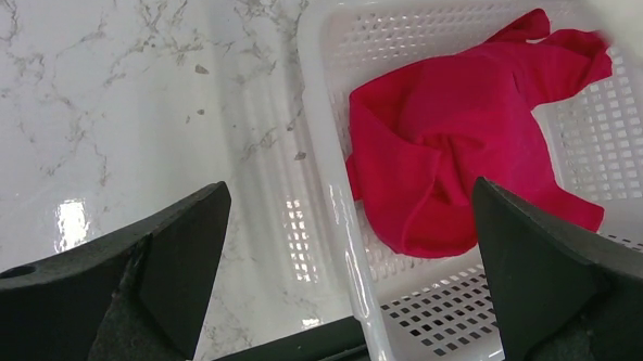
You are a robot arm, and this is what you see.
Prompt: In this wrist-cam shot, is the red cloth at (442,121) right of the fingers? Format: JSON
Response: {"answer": true}

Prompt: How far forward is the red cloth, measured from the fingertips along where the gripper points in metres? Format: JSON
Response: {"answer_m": 0.123}

